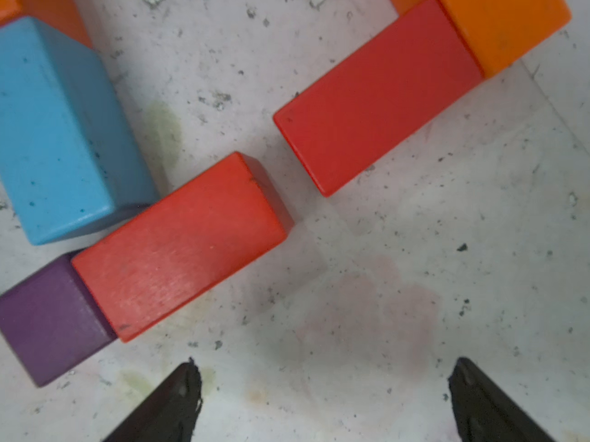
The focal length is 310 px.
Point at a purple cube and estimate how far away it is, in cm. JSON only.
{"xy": [51, 317], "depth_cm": 9.5}
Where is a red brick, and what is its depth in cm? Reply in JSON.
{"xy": [184, 244], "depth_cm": 9.3}
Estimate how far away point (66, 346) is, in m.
0.096
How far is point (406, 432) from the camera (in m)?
0.127
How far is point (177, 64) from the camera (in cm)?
11.7
